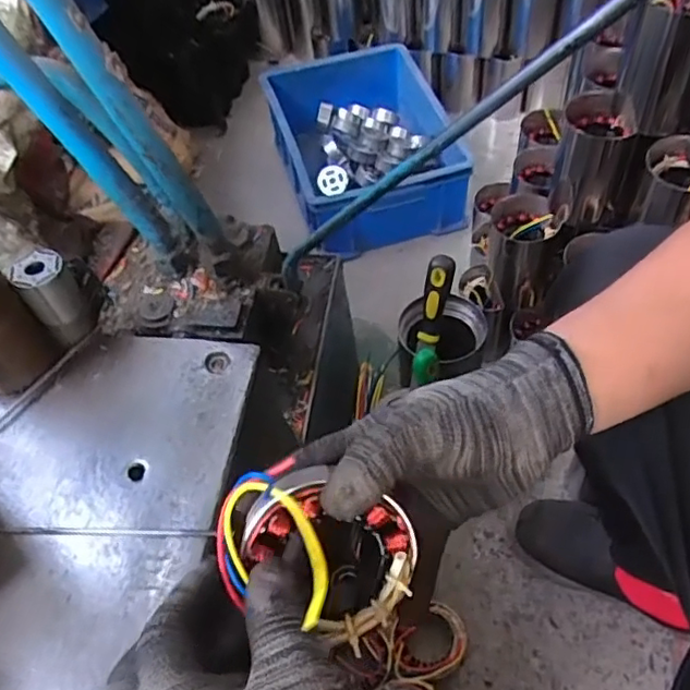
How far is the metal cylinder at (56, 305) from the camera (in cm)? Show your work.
Edge pixels: (28, 254), (91, 332)
Real size ~ 7.7 cm
Size in the image = sqrt((91 - 28)**2 + (332 - 254)**2) = 100 px
Focal length ~ 640 px
Distance from the camera = focal length * real size / size in the image = 640 * 7.7 / 100 = 49.3 cm
